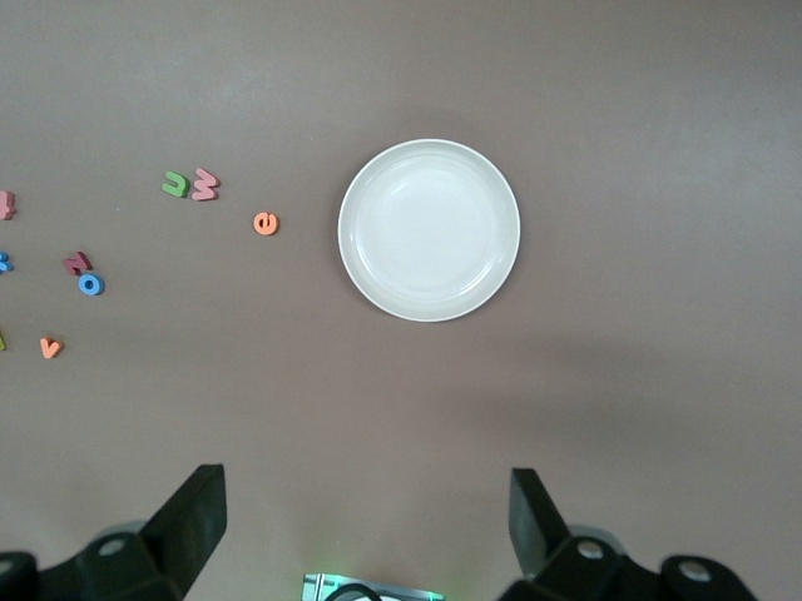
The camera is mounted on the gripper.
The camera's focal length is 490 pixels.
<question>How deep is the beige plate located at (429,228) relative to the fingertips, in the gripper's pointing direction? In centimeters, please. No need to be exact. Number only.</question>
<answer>40</answer>
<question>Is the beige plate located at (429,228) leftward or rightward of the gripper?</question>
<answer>right</answer>
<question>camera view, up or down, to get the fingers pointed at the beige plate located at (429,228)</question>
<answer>up</answer>
